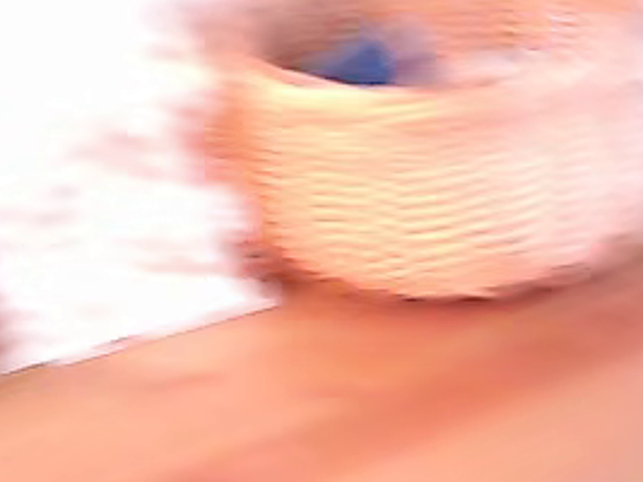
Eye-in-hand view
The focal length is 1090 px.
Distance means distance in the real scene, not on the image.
1. Measure the straight-line distance from the spot at (258, 213) to the spot at (138, 218).
54 mm
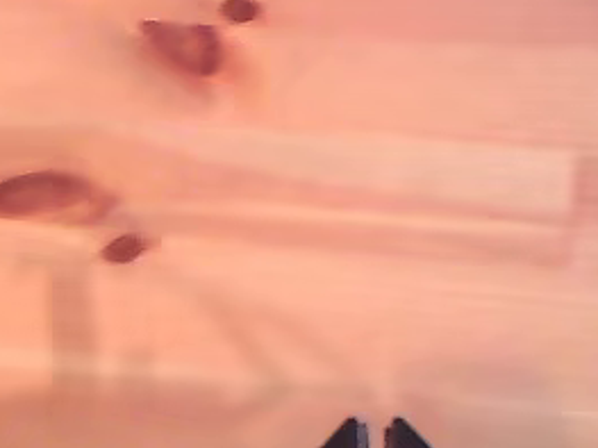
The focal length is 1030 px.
2. Measure the straight-line distance from the spot at (114, 194) to the spot at (78, 103).
46 mm
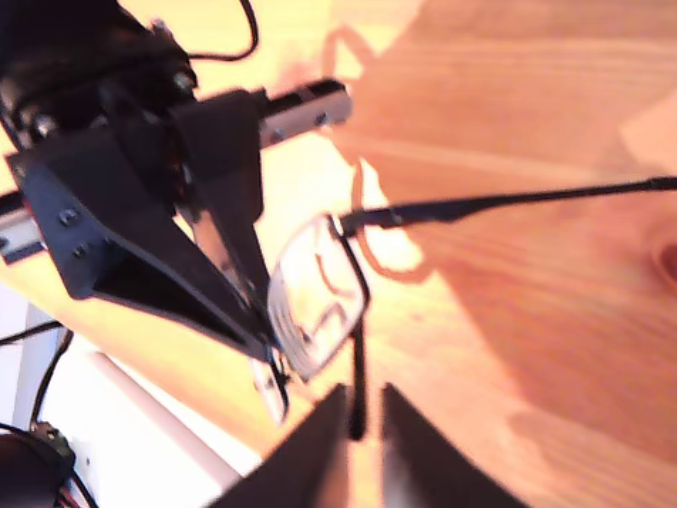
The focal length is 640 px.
3. Measure the straight-line distance from the spot at (544, 437) to the spot at (157, 345).
277 mm
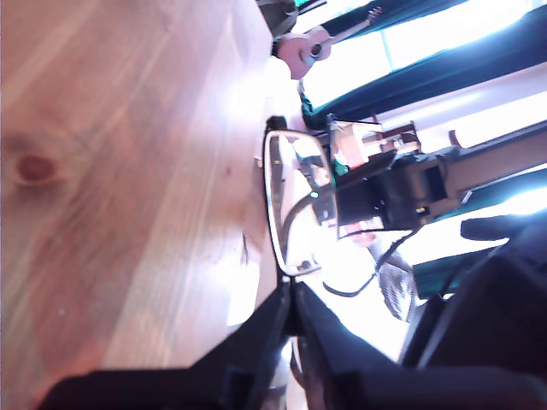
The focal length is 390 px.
4. Measure the straight-line distance from the spot at (21, 91) to the spot at (429, 164).
379 mm
